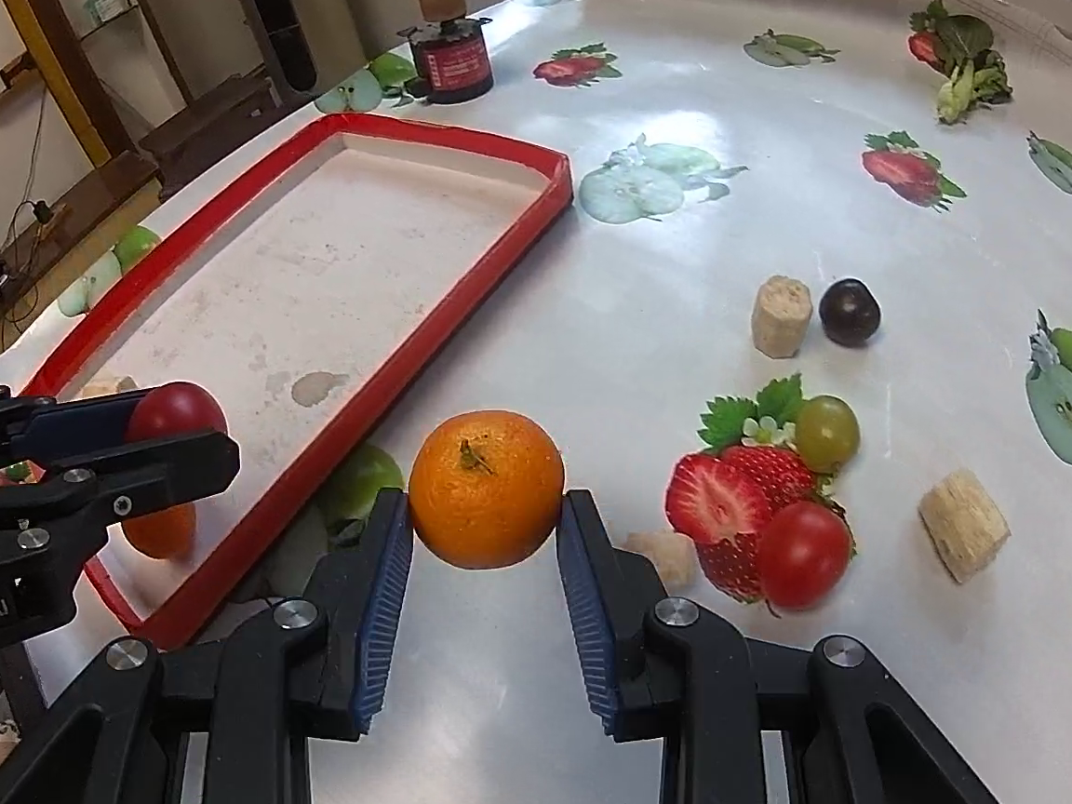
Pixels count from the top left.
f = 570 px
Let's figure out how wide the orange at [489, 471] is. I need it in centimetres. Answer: 3.2 cm
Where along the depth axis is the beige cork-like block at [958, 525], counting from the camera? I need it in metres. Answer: 0.137 m
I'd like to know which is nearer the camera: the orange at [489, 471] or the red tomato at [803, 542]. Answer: the orange
